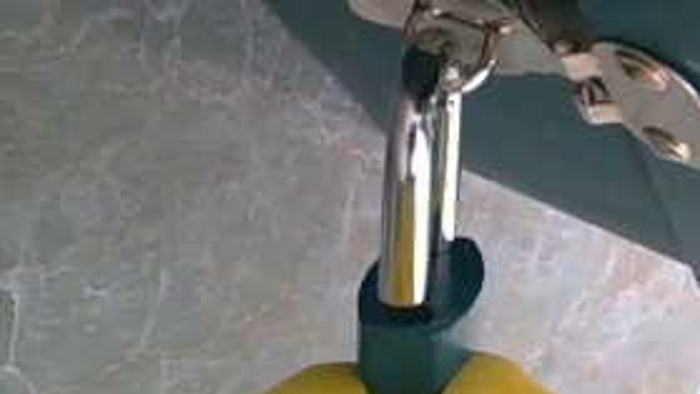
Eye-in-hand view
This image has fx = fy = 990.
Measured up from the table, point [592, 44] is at sixty millimetres.
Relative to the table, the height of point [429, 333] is fifty-six millimetres.
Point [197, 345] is zero millimetres above the table.
